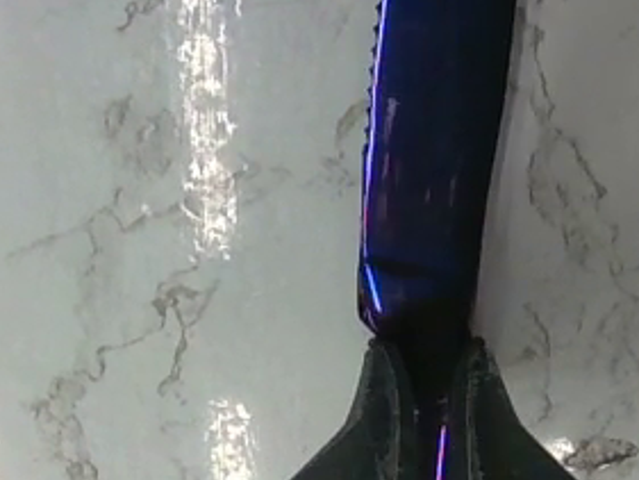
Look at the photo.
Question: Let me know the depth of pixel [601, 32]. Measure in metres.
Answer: 0.120 metres

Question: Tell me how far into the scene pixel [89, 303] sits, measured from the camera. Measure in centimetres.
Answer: 16.2 centimetres

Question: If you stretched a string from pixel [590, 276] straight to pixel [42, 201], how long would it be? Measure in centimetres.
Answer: 9.0 centimetres

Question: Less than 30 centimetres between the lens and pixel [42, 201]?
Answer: yes

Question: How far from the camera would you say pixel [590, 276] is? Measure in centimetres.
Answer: 13.9 centimetres

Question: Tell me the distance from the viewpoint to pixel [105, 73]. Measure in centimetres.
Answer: 14.0 centimetres

